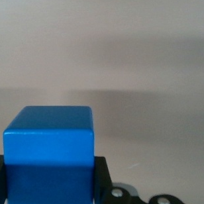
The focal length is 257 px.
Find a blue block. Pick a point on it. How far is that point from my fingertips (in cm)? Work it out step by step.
Where the fingertips would meet: at (52, 170), depth: about 16.4 cm
Blue block: at (48, 159), depth: about 13.4 cm
Ahead = object depth - fingertip depth = 13.4 - 16.4 = -3.0 cm
Right of the fingertips: about 0.0 cm
Down from the fingertips: about -1.7 cm
Distance = sqrt(ahead^2 + right^2 + down^2) = sqrt((-3.0)^2 + 0.0^2 + (-1.7)^2) = 3.4 cm
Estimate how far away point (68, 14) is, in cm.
25.7
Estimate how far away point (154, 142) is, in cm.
28.0
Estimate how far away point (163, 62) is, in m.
0.259
